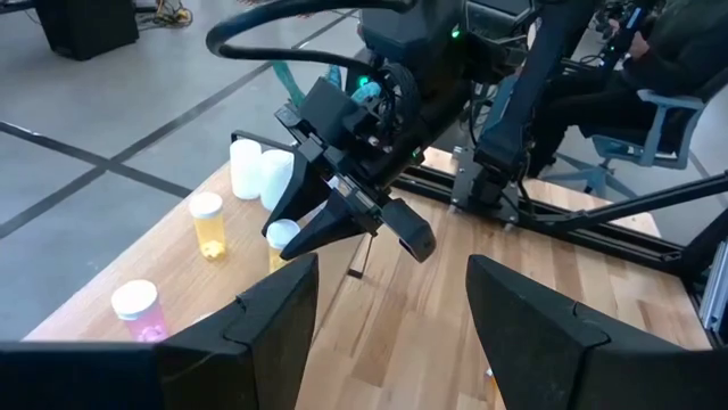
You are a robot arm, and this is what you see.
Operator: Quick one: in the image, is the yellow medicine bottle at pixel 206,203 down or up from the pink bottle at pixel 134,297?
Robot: Up
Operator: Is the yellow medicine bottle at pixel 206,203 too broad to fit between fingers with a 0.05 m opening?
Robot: No
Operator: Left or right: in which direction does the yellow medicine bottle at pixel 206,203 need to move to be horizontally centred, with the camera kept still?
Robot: Right
